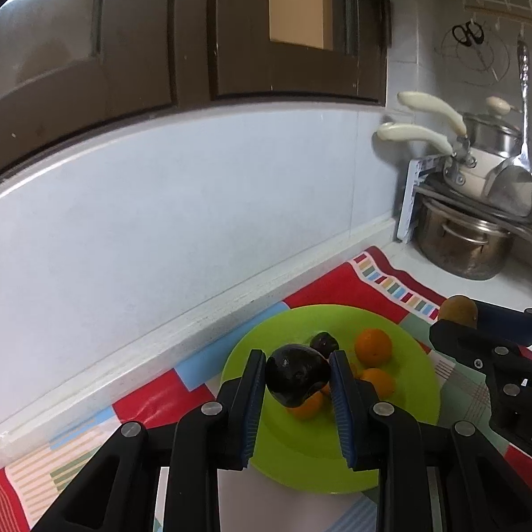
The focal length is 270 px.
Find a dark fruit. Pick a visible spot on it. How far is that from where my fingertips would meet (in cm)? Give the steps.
Where the fingertips would meet: pixel (296, 359), depth ~ 13.1 cm
Dark fruit: pixel (296, 371), depth ~ 10.8 cm
Forward = object depth - fingertip depth = 10.8 - 13.1 = -2.3 cm
Right of the fingertips ~ 0.0 cm
Down from the fingertips ~ -0.1 cm
Straight-line distance = sqrt(forward**2 + right**2 + down**2) = sqrt((-2.3)**2 + 0.0**2 + (-0.1)**2) = 2.3 cm
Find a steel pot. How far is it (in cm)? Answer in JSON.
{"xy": [471, 248], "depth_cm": 37.4}
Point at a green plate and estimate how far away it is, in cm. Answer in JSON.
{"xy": [296, 453], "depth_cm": 20.6}
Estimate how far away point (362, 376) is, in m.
0.245
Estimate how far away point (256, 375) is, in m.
0.097
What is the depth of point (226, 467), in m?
0.061
